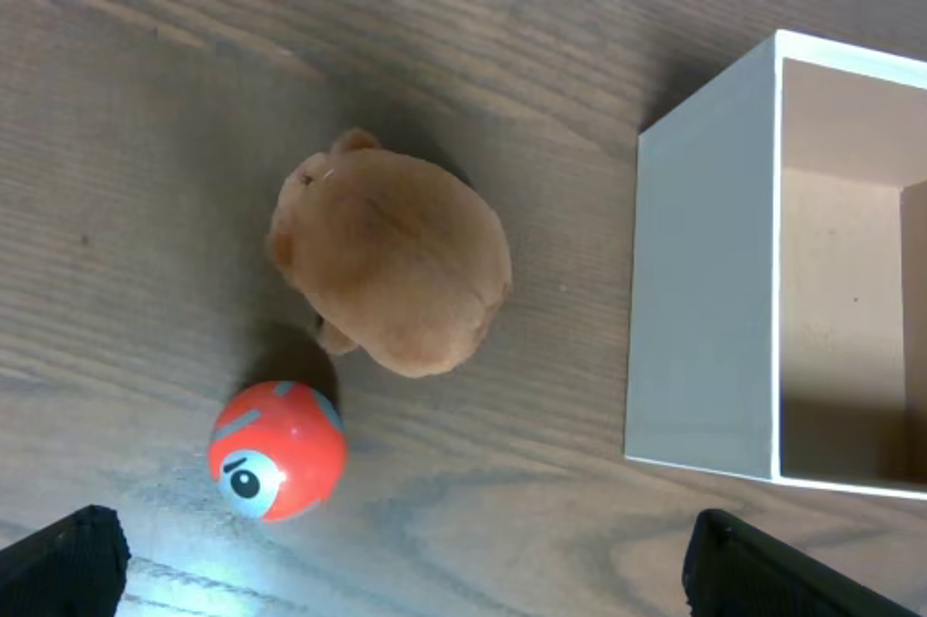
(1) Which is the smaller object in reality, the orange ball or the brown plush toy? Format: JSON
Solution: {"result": "orange ball"}
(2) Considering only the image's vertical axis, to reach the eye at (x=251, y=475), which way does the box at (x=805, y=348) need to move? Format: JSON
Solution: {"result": "down"}
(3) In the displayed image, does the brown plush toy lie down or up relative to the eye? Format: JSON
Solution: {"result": "up"}
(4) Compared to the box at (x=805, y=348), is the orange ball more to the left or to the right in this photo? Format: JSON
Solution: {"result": "left"}
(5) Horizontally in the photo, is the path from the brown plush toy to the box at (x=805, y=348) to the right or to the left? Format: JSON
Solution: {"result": "right"}
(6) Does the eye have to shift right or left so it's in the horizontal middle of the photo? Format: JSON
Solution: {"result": "right"}
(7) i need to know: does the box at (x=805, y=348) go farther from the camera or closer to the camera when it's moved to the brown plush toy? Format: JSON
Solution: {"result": "closer"}
